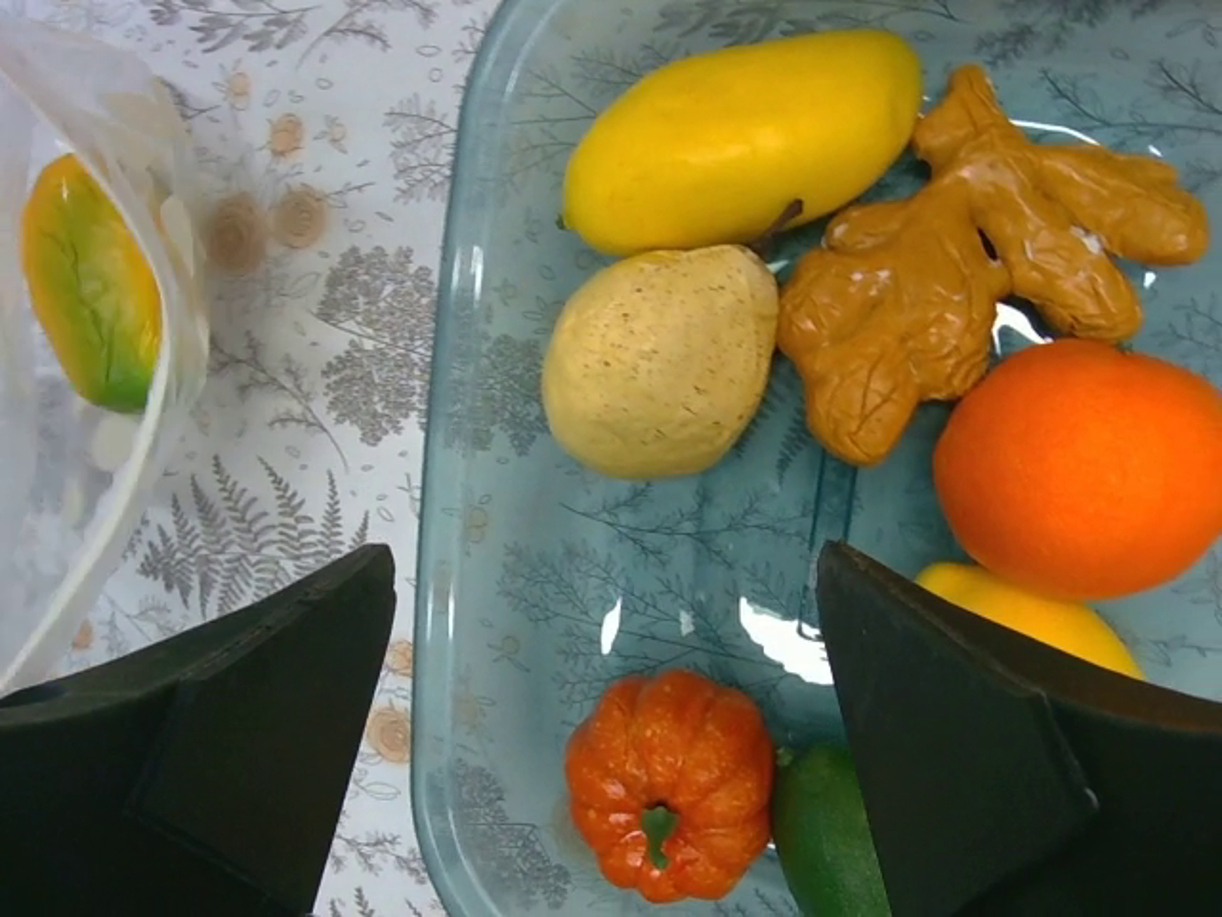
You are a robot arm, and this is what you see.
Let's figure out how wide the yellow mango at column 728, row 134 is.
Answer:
around 2.3 in
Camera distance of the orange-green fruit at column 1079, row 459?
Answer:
around 7.3 in
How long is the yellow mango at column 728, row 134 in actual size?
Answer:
around 4.4 in
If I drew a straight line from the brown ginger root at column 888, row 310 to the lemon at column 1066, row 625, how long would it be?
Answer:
around 4.2 in
